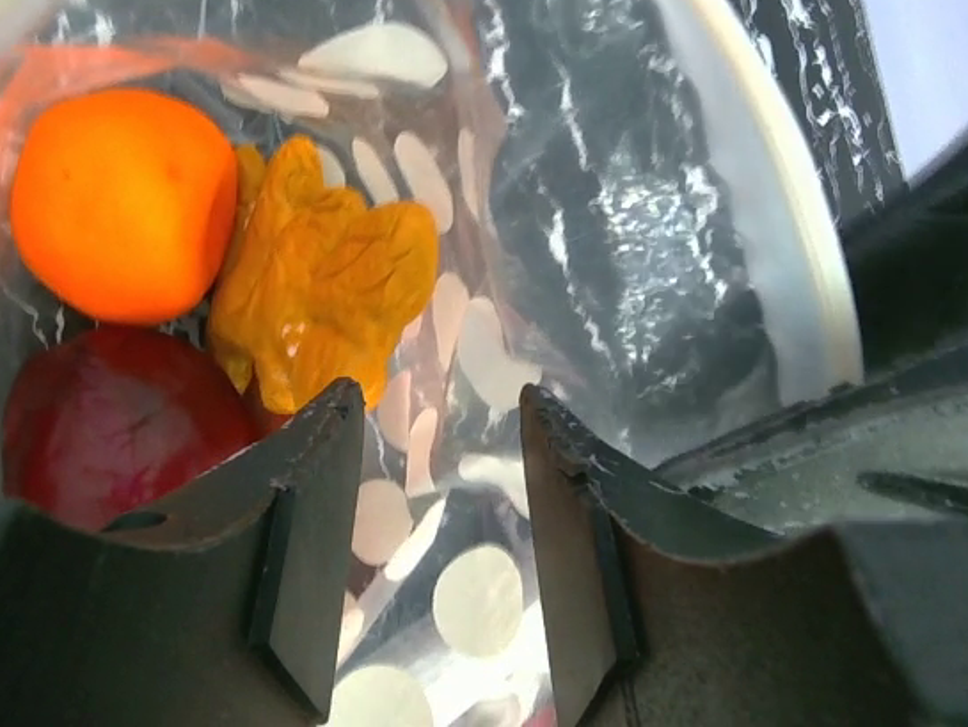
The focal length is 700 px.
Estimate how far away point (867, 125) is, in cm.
55.1
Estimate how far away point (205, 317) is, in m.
0.25
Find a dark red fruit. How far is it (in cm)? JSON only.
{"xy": [105, 427], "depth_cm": 19.7}
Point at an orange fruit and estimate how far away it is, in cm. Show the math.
Position in the image: (123, 226)
Edge pixels: (94, 318), (151, 90)
Span in pixels = √((151 − 94)² + (318 − 90)²) = 235 px
Actual span ≈ 7.4 cm
Distance from the camera = focal length × actual span / span in pixels = 700 × 7.4 / 235 = 22.0 cm
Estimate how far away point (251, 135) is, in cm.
28.5
